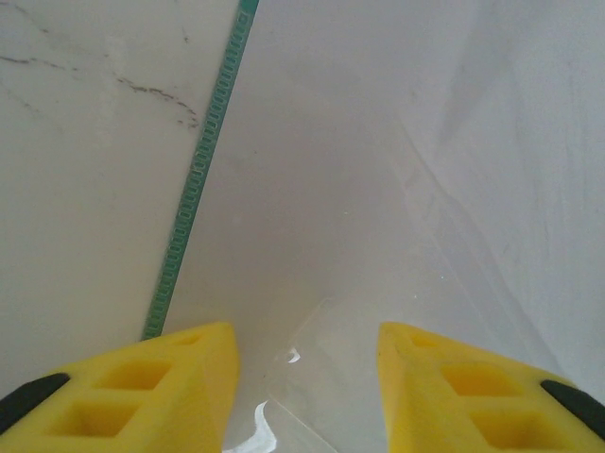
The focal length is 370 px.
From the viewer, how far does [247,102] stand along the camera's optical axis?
9.1 cm

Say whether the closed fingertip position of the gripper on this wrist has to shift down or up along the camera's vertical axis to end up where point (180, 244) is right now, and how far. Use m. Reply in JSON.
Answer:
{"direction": "up", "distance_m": 0.025}

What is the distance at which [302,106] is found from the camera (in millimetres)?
98

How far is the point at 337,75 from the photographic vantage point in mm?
102

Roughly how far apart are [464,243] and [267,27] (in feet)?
0.308

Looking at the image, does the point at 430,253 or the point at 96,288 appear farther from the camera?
the point at 430,253

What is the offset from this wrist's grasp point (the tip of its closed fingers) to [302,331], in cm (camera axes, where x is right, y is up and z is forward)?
(-0.1, 0.0, 0.7)

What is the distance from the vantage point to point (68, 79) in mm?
74

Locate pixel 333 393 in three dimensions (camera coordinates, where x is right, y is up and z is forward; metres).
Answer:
(0.009, -0.050, 0.108)

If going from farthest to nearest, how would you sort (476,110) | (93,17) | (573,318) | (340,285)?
1. (573,318)
2. (476,110)
3. (340,285)
4. (93,17)

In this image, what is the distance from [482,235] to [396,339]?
73 mm

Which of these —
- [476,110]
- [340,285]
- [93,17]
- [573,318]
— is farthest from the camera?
[573,318]

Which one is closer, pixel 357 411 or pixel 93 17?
pixel 93 17

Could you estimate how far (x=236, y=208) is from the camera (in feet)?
0.301

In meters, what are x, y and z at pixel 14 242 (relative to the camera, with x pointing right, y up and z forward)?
(-0.056, -0.003, 0.072)

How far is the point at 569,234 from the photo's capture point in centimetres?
15.8

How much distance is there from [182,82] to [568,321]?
0.182m

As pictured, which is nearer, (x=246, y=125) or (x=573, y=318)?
(x=246, y=125)

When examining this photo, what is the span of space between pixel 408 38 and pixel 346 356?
98 millimetres

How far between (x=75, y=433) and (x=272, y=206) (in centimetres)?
6.1

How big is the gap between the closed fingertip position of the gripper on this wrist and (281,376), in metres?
0.013

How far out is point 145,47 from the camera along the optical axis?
8.0cm

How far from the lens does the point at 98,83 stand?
0.252ft

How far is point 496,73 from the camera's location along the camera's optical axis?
5.16 inches

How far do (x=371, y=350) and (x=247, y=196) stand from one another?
6.1 cm

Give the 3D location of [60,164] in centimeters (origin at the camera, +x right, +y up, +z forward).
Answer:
(-4.9, 1.2, 7.5)

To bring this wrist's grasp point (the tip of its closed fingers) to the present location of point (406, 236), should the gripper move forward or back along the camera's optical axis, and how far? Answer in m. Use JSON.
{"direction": "forward", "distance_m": 0.022}
